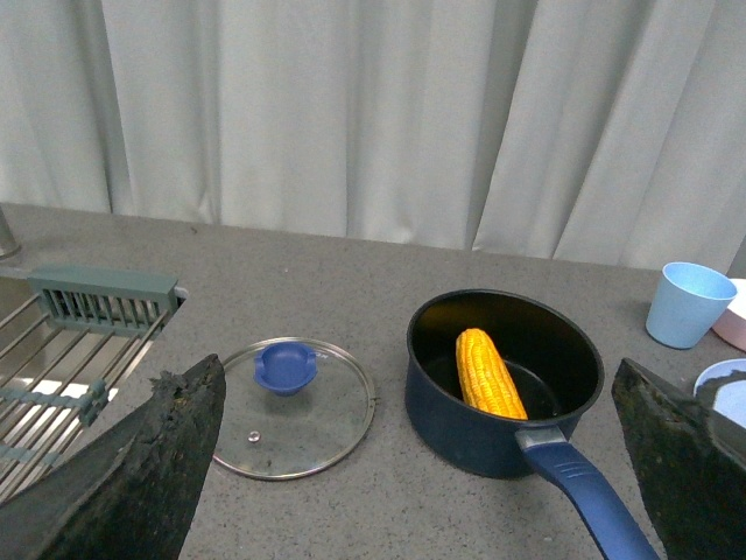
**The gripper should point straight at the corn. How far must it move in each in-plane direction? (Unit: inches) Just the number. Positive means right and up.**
[3.6, -8.4]

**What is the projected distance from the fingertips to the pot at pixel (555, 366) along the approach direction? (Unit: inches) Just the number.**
11.2

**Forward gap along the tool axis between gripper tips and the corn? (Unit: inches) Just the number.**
9.1

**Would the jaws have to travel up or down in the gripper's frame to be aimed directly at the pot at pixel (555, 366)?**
down

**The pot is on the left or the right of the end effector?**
right

